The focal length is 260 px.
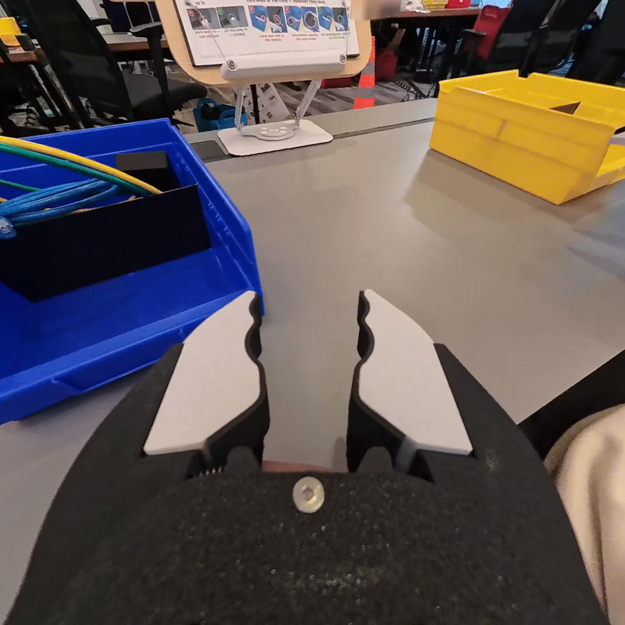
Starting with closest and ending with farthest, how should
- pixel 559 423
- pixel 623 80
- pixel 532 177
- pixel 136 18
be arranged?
pixel 559 423 < pixel 532 177 < pixel 136 18 < pixel 623 80

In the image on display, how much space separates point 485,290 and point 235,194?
0.37 meters

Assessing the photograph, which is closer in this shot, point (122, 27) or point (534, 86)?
point (534, 86)

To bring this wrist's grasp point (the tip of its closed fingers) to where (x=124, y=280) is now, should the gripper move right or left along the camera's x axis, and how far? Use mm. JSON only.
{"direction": "left", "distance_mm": 202}

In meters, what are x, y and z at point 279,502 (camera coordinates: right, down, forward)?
(-0.006, 0.035, 0.048)

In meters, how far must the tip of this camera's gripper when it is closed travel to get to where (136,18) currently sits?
3.00

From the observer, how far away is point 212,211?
0.24 metres

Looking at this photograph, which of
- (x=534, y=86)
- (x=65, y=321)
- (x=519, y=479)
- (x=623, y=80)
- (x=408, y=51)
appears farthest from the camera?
(x=408, y=51)

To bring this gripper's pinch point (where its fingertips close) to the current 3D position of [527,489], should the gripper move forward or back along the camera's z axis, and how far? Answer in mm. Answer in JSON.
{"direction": "back", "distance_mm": 90}

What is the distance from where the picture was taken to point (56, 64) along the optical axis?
73.9cm

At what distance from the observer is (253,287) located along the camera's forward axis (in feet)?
0.69

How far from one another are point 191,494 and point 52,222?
28.6cm

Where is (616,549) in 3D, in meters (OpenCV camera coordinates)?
(0.188, 0.147, 0.162)

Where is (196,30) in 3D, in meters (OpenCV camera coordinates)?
(-0.167, -0.407, 0.378)

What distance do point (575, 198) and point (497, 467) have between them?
1.776ft

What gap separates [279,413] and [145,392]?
136mm

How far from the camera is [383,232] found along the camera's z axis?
1.139 ft

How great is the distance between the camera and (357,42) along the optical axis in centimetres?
46.0

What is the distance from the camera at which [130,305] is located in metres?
0.26

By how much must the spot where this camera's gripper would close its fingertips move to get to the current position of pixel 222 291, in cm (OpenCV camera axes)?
(-9.4, -1.3, 13.4)

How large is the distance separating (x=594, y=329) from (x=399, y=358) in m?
0.28

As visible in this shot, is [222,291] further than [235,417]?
Yes

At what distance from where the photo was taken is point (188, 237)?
11.60 inches

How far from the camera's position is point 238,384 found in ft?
0.25

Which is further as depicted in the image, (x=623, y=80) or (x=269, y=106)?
(x=623, y=80)

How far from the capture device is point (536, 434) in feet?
0.72

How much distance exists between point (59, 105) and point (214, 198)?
8.619ft
